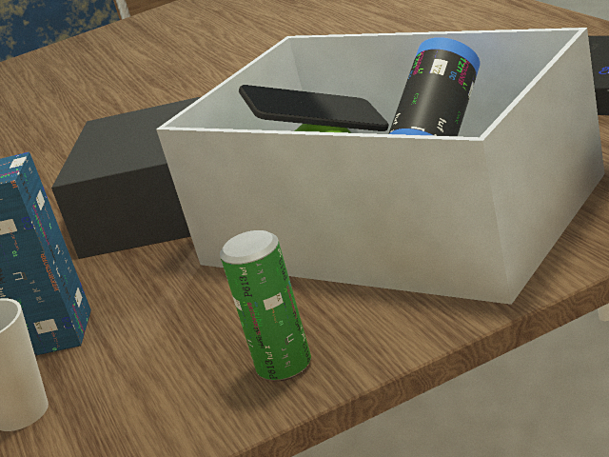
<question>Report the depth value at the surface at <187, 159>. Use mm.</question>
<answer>That's 1146 millimeters.</answer>
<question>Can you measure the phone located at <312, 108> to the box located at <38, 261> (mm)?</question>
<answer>Looks like 331 millimeters.</answer>
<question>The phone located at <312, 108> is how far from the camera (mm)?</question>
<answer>1168 millimeters from the camera.</answer>
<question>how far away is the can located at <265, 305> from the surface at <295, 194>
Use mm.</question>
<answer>Around 175 millimeters.</answer>
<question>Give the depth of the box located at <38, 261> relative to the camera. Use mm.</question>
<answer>Roughly 1081 millimeters from the viewpoint.</answer>
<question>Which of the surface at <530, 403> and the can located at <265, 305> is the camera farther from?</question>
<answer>I'd go with the surface at <530, 403>.</answer>
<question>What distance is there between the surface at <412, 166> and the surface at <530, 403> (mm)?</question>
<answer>I'd say 1265 millimeters.</answer>
